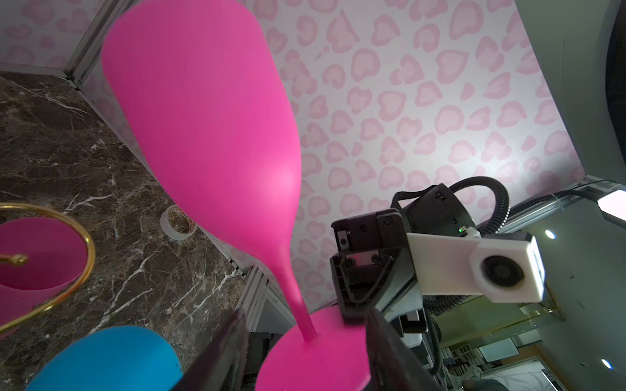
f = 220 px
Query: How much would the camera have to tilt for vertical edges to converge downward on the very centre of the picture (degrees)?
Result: 74 degrees
